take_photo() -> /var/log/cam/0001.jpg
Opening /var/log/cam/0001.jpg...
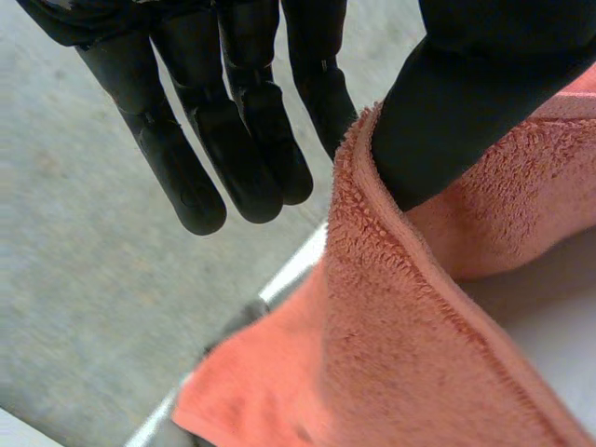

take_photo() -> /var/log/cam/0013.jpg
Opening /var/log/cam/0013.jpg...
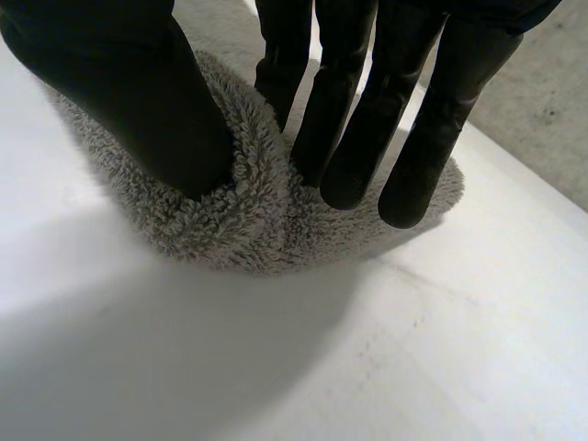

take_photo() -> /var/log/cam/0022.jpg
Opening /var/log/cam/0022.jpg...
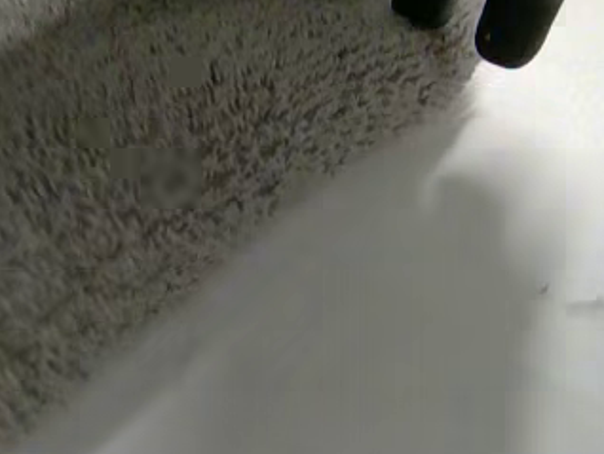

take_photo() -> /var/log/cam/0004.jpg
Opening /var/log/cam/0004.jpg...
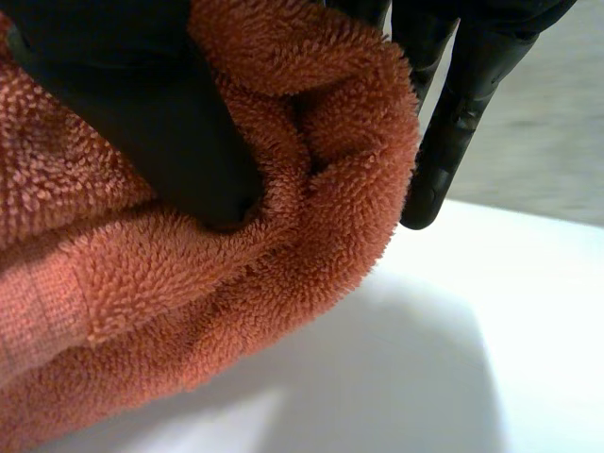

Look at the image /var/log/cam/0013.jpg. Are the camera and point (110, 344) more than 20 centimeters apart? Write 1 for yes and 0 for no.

0

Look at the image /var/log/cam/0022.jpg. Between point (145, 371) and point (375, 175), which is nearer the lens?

That would be point (145, 371).

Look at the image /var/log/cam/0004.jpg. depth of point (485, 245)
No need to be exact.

Approximately 31 centimeters.

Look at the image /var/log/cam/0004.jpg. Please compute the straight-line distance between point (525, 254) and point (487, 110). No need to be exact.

Just about 24 centimeters.

